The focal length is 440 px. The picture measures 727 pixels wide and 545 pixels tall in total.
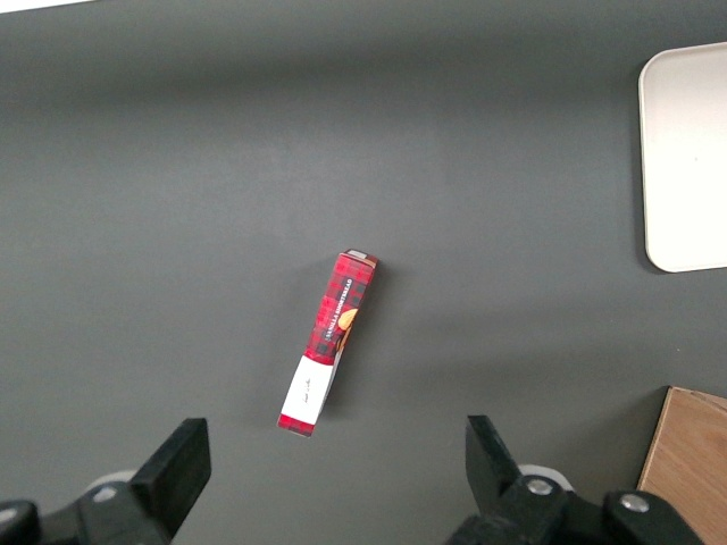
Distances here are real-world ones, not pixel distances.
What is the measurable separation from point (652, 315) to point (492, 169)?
28.0 centimetres

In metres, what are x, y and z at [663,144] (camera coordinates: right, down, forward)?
(0.367, -0.165, 0.540)

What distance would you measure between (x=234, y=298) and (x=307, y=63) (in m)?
0.31

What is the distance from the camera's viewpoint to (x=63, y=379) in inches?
23.71

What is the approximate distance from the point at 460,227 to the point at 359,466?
349 mm

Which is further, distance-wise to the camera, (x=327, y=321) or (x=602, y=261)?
(x=602, y=261)

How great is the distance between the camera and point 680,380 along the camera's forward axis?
0.57 meters

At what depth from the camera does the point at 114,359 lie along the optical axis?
0.60 meters

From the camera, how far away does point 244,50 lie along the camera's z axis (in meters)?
0.55

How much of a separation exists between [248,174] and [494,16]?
35.9 cm

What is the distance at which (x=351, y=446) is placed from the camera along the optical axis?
1.962 feet

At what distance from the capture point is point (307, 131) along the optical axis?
1.823 feet

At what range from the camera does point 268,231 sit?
57.2 cm

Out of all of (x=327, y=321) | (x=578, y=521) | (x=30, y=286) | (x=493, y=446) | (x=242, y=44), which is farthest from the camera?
(x=30, y=286)

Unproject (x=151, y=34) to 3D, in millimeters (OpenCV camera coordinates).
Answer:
(-270, -307, 550)

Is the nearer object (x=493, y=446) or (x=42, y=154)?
(x=493, y=446)

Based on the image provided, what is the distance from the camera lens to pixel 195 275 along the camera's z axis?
0.58 m

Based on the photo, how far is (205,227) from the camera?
574 mm

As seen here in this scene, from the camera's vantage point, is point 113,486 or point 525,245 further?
point 525,245

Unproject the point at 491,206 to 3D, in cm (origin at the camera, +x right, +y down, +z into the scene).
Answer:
(15.7, -9.2, 55.6)

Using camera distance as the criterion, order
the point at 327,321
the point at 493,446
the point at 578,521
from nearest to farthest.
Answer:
the point at 578,521, the point at 493,446, the point at 327,321

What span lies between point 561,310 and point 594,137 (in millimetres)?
219

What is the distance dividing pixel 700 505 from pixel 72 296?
0.81 m
